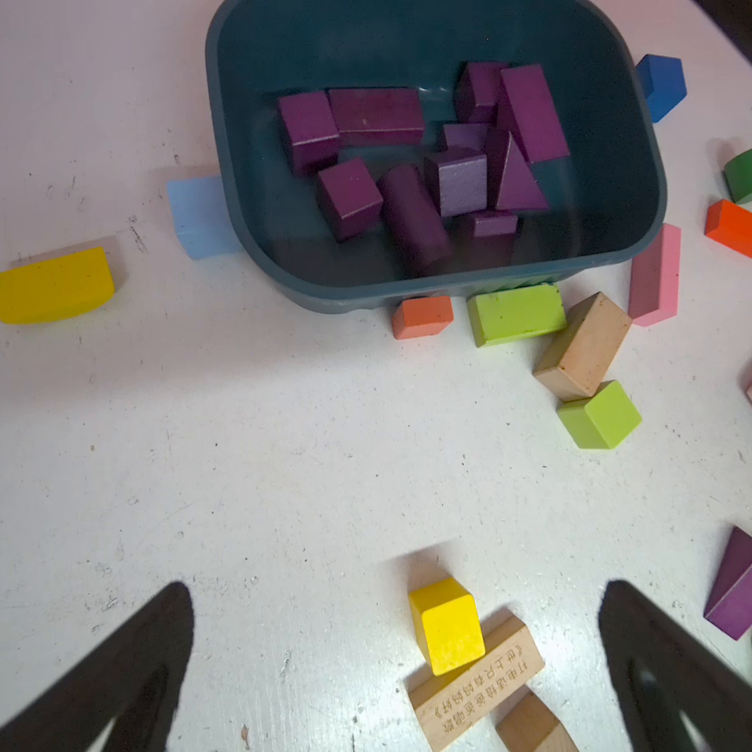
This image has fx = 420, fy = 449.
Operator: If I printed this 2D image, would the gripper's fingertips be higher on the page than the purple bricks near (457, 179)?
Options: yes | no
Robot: no
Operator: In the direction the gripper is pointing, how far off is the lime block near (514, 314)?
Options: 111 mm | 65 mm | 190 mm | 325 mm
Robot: 190 mm
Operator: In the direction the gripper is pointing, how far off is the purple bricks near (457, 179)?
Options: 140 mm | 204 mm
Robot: 204 mm
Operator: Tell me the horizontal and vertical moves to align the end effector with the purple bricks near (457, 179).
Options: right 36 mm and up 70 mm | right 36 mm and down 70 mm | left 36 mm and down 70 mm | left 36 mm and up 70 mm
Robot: right 36 mm and up 70 mm
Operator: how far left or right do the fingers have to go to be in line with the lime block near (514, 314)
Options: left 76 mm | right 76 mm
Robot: right 76 mm
